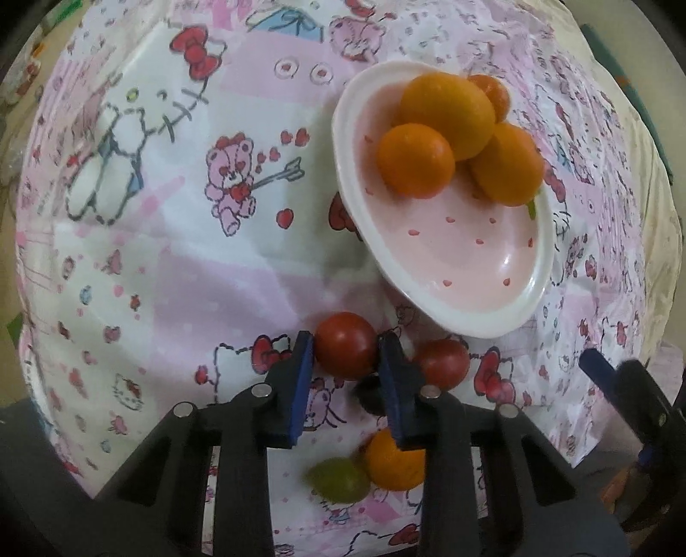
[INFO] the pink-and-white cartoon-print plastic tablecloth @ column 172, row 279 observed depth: 10 centimeters
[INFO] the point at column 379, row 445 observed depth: 12 centimeters
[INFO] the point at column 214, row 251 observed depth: 11 centimeters
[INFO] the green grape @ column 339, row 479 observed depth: 11 centimeters
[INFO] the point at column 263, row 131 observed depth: 12 centimeters
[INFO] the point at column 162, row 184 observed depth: 9 centimeters
